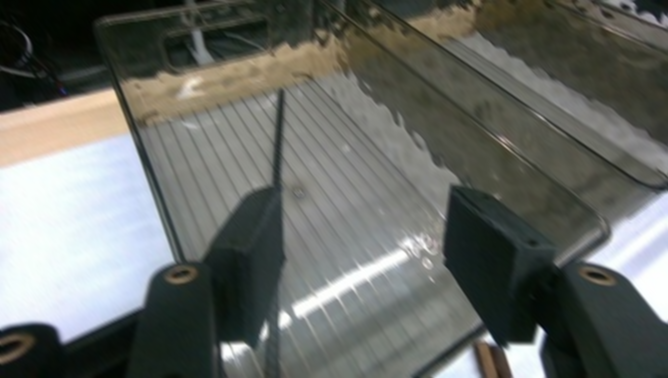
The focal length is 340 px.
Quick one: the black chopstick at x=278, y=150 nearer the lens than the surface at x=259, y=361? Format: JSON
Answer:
{"value": false}
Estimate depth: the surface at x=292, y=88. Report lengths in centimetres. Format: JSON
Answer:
{"value_cm": 30.3}
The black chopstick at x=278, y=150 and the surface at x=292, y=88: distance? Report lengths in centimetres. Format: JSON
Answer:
{"value_cm": 7.9}
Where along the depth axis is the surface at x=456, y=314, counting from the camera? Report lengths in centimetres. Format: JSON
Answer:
{"value_cm": 18.8}
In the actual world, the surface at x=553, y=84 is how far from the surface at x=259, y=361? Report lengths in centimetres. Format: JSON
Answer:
{"value_cm": 34.2}
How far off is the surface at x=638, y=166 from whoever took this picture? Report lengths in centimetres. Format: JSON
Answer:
{"value_cm": 27.4}
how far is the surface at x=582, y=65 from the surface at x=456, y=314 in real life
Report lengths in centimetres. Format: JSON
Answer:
{"value_cm": 25.6}
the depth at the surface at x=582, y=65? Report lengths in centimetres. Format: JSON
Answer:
{"value_cm": 29.6}
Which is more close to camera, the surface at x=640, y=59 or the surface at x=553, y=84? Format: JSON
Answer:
{"value": "surface at x=640, y=59"}
